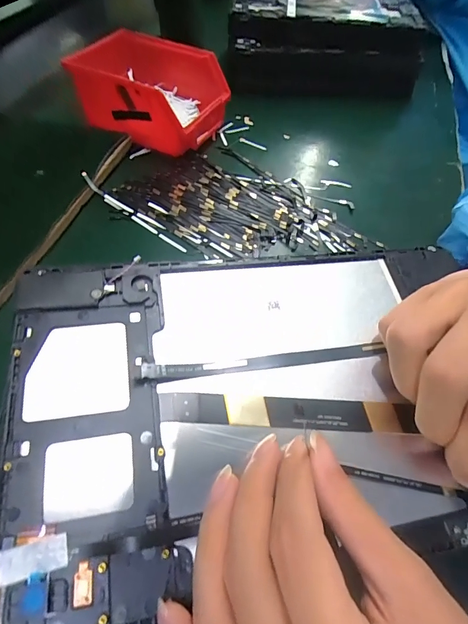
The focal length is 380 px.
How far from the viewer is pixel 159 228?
1.120 ft

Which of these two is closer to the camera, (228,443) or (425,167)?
(228,443)

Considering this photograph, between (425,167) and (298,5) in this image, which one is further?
(298,5)

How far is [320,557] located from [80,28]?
4.386 feet

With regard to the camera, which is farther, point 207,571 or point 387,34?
point 387,34

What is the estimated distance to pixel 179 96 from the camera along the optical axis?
1.450 ft

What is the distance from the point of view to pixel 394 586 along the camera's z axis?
123mm

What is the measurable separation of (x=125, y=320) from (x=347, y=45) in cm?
46.3

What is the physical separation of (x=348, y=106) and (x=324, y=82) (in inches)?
1.90

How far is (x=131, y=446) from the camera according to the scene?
0.152 m

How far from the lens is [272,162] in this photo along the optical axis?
16.52 inches

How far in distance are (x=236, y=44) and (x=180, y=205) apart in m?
0.275

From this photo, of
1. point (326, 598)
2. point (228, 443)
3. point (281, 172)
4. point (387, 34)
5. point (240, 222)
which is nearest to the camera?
point (326, 598)

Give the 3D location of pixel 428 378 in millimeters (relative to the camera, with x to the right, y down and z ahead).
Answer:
(75, 26, 145)

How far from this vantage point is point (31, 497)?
0.137m

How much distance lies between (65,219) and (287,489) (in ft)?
0.954

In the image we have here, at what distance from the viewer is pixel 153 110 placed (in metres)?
0.367

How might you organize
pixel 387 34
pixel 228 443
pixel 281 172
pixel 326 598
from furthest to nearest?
pixel 387 34 > pixel 281 172 > pixel 228 443 > pixel 326 598

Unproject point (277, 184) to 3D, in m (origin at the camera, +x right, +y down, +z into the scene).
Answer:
(0.045, -0.132, 0.390)

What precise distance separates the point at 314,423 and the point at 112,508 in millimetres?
89

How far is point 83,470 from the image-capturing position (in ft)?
0.476

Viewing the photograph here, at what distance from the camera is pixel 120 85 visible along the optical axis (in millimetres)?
357

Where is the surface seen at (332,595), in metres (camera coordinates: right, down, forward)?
(0.028, 0.080, 0.106)
